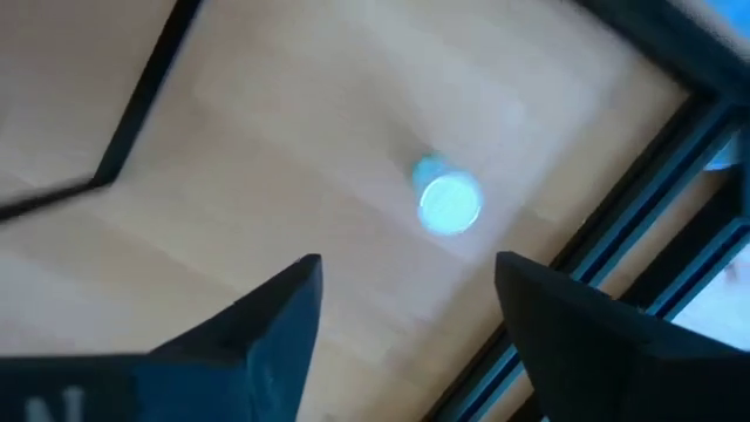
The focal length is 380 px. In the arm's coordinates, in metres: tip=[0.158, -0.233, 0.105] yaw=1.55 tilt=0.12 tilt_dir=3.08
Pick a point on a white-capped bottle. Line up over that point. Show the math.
White-capped bottle: at (449, 203)
Going straight down, the gripper lands at: (390, 192)
Offset right in the image ~ 0.022 m
Offset up in the image ~ 0.008 m, ignoring height (the point only appears below the landing spot because of the viewpoint)
Image right, in the arm's axes = (cos(yaw), sin(yaw)) = (cos(1.55), sin(1.55)) = (0.021, 1.000)
Image up, in the arm's axes = (-sin(yaw), cos(yaw)) = (-1.000, 0.021)
Move = offset right * image right + offset up * image up = 0.022 * (0.021, 1.000) + 0.008 * (-1.000, 0.021) = (-0.008, 0.022) m
New position = tip + move = (0.158, -0.233) + (-0.008, 0.022) = (0.150, -0.211) m
Distance to move = sqrt((-0.008)**2 + 0.022**2) = 0.023 m
Lined up before moving (within 0.02 m)? 0.023 >= 0.02, so no
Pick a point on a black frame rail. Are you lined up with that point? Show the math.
Black frame rail: at (609, 245)
Going straight down, the gripper lands at: (390, 192)
Offset right in the image ~ 0.126 m
Offset up in the image ~ -0.027 m
Image right, in the arm's axes = (cos(yaw), sin(yaw)) = (cos(1.55), sin(1.55)) = (0.021, 1.000)
Image up, in the arm's axes = (-sin(yaw), cos(yaw)) = (-1.000, 0.021)
Move = offset right * image right + offset up * image up = 0.126 * (0.021, 1.000) + (-0.027) * (-1.000, 0.021) = (0.030, 0.125) m
New position = tip + move = (0.158, -0.233) + (0.030, 0.125) = (0.188, -0.108) m
Distance to move = sqrt(0.030**2 + 0.125**2) = 0.129 m
Lined up (within 0.02 m)? 0.129 >= 0.02, so no
